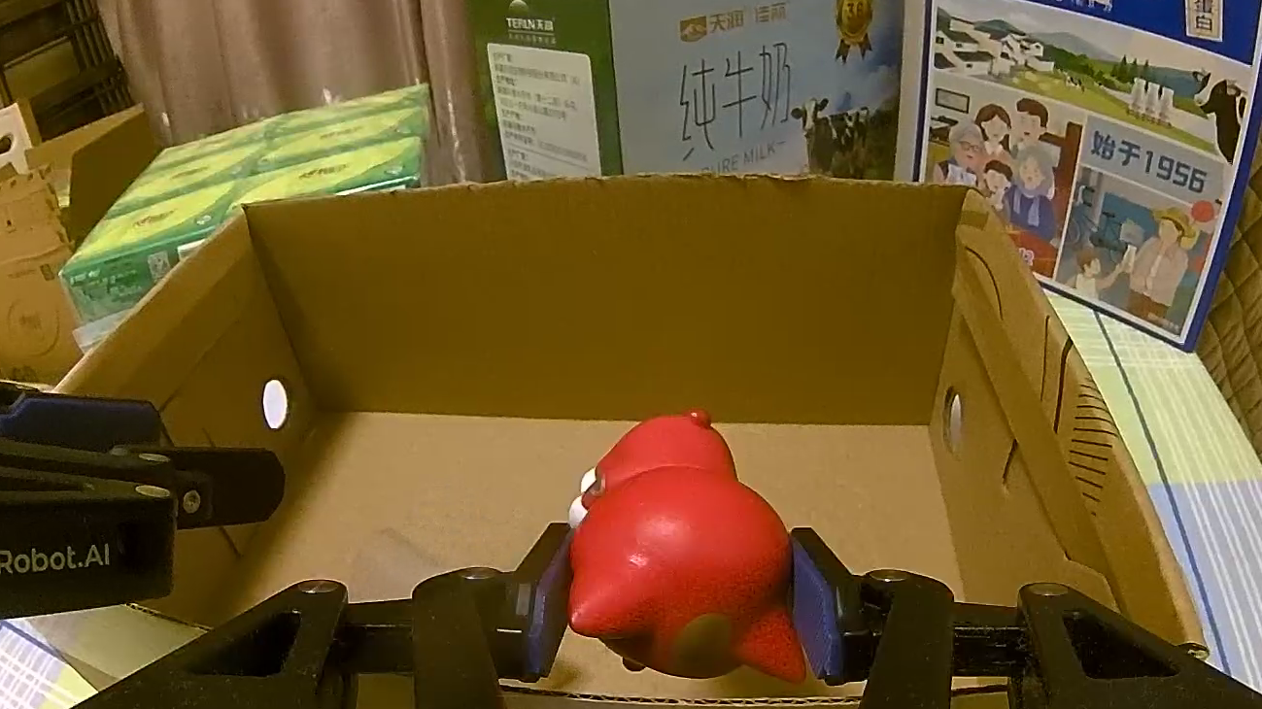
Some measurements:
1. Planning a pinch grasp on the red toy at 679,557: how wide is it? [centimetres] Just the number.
3.8
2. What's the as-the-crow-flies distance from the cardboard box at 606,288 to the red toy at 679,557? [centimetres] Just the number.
20.6
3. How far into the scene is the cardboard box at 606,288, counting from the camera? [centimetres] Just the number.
31.0
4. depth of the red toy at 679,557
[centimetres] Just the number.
11.7
